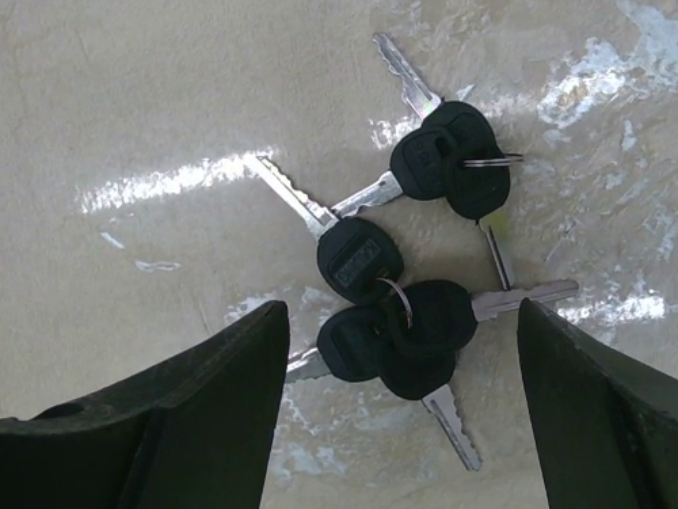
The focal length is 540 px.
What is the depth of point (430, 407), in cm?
19.1
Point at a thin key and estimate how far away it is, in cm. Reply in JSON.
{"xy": [418, 97], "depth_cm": 17.3}
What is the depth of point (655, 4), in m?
0.161
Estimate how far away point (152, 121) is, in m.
0.185
